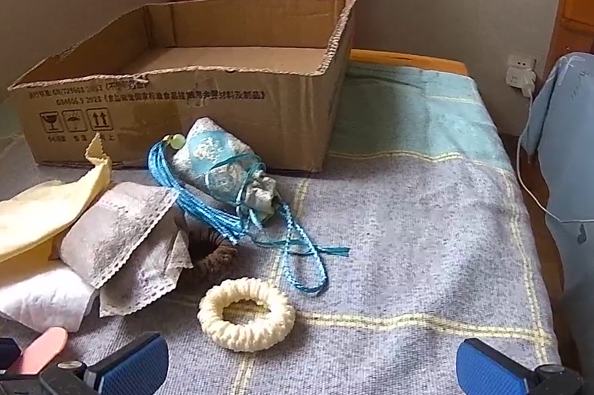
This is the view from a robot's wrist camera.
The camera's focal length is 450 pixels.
Q1. One statement says the white cloth seen at (49, 296) is right of the image centre; another says it is left. Which should be accepted, the second or the first?
A1. the second

Q2. If a marble started at the white cloth seen at (49, 296) and rolled straight toward the right edge of the photo, would it cross the photo's centre line?
A2. yes

